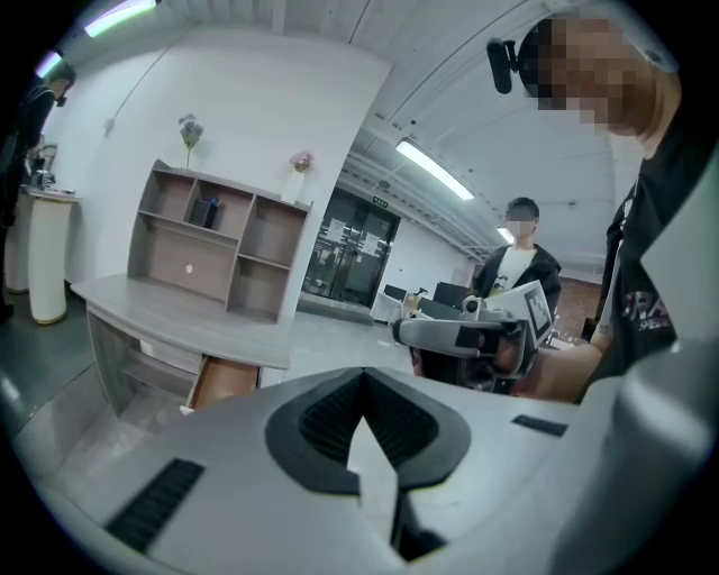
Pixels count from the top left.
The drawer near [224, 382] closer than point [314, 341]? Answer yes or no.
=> yes
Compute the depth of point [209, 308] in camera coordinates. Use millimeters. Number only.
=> 589
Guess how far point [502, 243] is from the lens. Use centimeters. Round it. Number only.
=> 317
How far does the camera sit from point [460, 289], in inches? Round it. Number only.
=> 83
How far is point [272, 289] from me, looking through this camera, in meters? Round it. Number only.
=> 0.80
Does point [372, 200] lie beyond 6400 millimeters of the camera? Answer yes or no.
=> no
